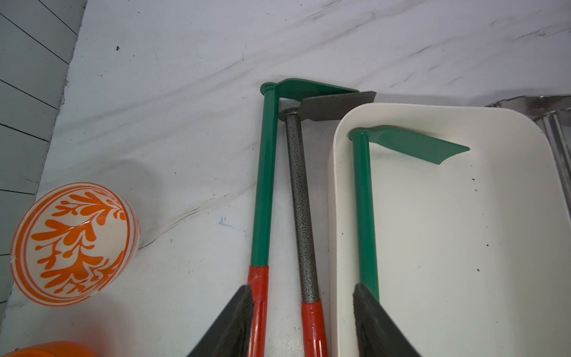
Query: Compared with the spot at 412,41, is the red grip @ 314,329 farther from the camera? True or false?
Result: False
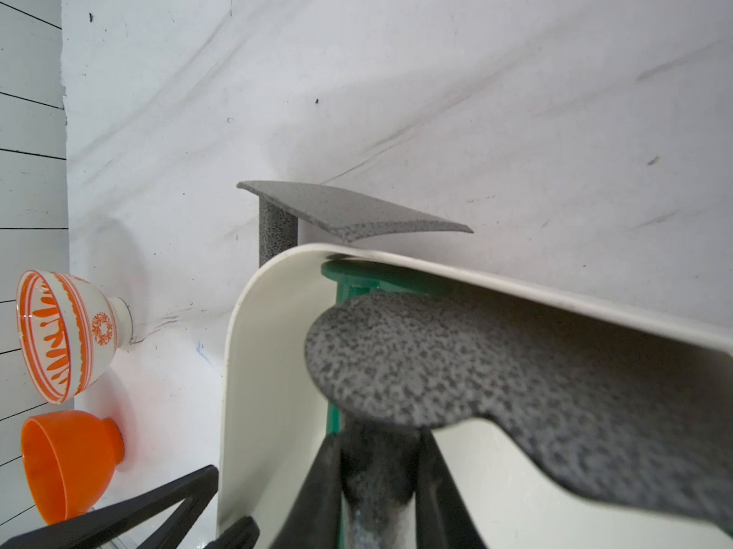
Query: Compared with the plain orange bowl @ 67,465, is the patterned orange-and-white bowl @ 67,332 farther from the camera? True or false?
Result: False
